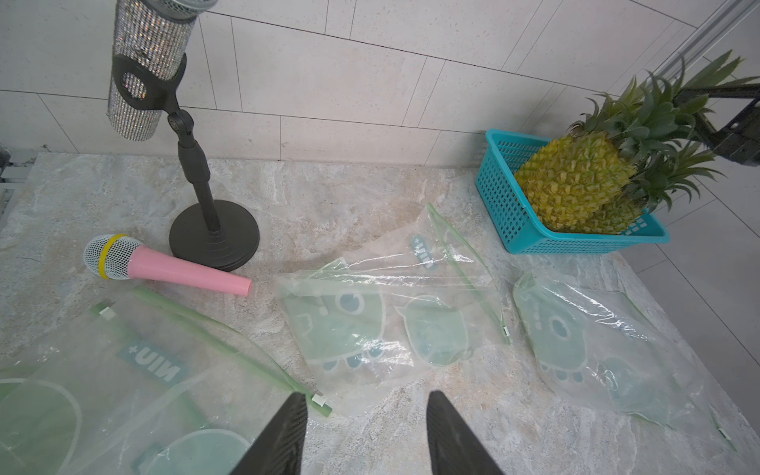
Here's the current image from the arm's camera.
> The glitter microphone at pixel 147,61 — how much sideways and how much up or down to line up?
16.0 cm left and 11.5 cm up
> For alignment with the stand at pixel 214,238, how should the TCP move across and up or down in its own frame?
21.0 cm left and 6.3 cm down
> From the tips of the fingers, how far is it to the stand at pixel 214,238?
34.4 cm
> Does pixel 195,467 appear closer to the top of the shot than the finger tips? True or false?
false
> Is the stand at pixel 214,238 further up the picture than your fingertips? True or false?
true
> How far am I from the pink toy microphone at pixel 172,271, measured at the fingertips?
31.8 cm
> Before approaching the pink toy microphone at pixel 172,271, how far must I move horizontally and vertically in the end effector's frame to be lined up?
23.1 cm left and 7.5 cm down
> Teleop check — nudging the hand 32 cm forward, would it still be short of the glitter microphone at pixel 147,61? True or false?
false
